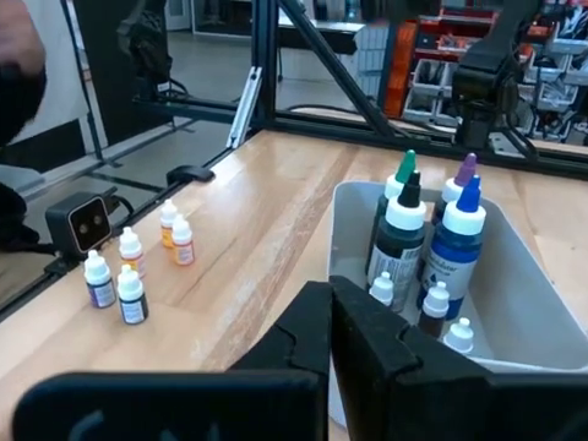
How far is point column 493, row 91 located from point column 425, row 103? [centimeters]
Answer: 171.1 cm
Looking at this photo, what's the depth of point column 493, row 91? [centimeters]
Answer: 58.1 cm
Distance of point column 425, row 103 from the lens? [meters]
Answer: 2.175 m
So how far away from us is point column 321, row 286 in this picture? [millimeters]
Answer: 97 mm
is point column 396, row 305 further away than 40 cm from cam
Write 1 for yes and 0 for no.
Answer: 0
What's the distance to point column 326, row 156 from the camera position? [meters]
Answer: 0.623 m
